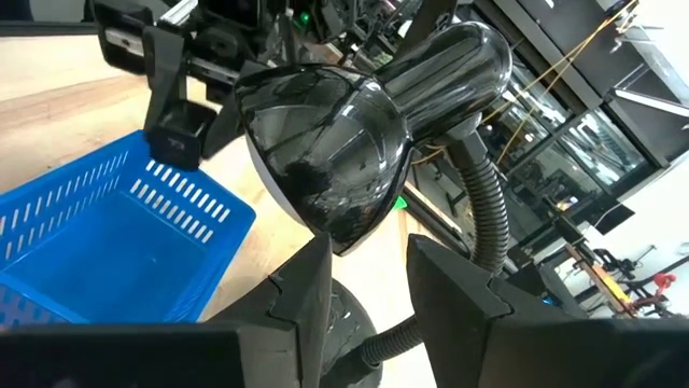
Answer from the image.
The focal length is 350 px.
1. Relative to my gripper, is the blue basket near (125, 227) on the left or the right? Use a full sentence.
With the gripper as reference, the blue basket near (125, 227) sits to the left.
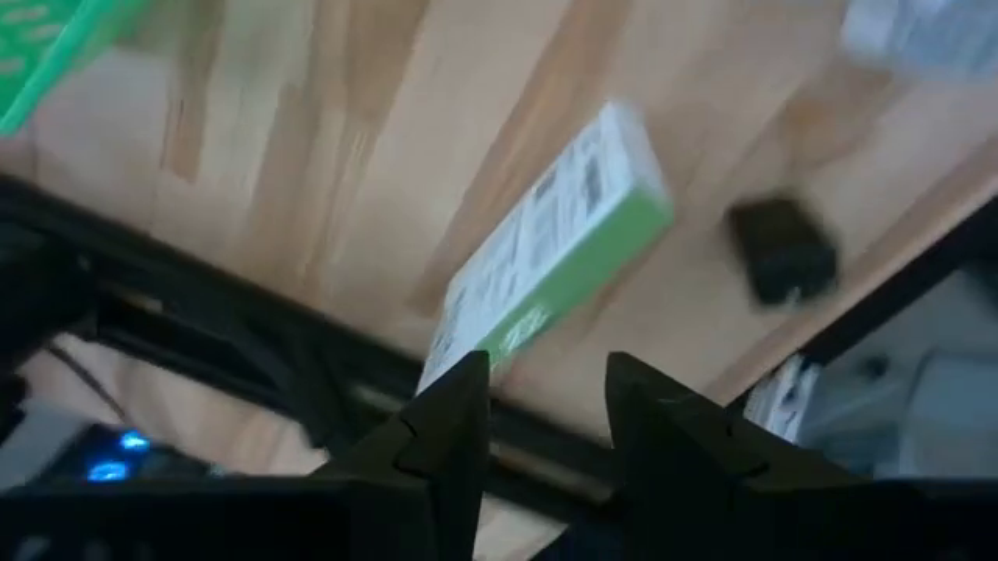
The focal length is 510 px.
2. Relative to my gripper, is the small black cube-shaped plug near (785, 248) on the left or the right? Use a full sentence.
With the gripper as reference, the small black cube-shaped plug near (785, 248) sits to the right.
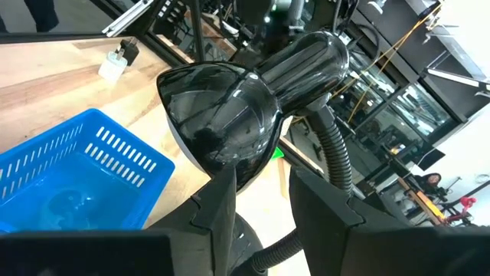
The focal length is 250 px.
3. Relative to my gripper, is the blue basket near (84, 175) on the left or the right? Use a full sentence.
With the gripper as reference, the blue basket near (84, 175) sits to the left.
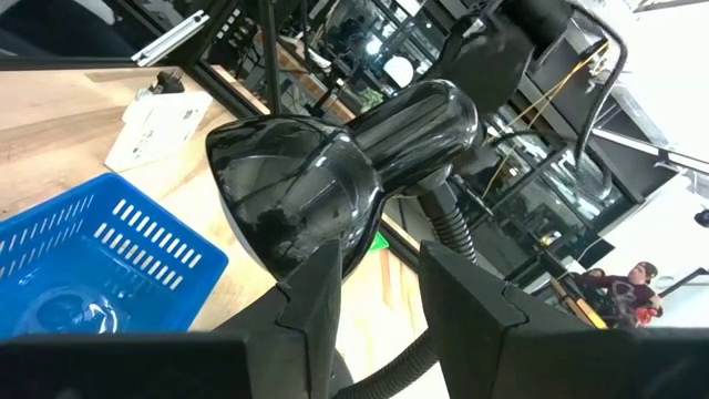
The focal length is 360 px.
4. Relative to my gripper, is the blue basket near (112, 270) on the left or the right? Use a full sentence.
With the gripper as reference, the blue basket near (112, 270) sits to the left.
